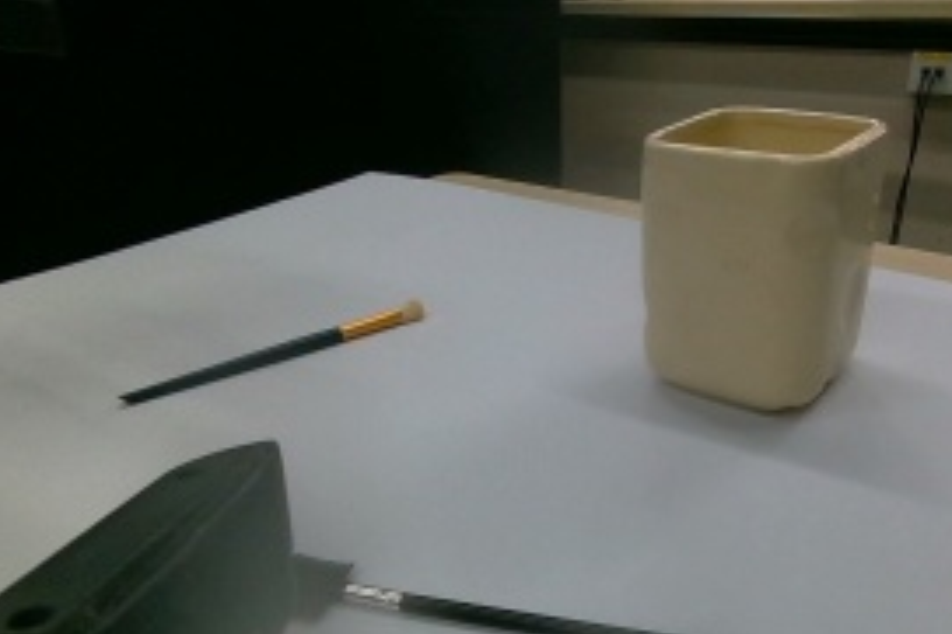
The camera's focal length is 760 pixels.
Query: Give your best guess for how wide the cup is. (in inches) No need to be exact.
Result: 4 inches
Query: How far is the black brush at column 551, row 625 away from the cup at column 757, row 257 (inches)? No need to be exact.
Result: 6 inches
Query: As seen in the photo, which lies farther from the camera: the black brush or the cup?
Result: the cup
